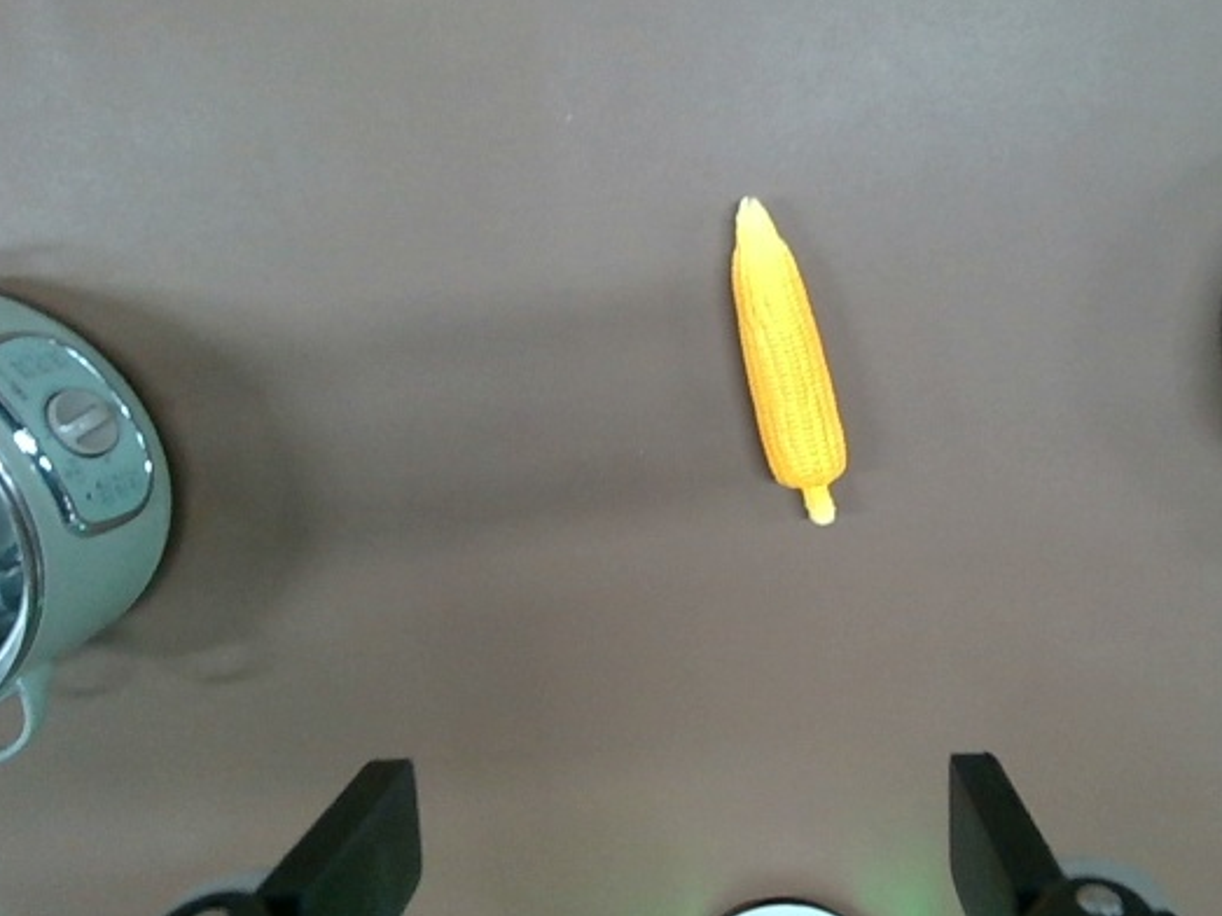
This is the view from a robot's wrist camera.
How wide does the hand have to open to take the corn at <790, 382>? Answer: The corn at <790, 382> is roughly 4.8 cm across.
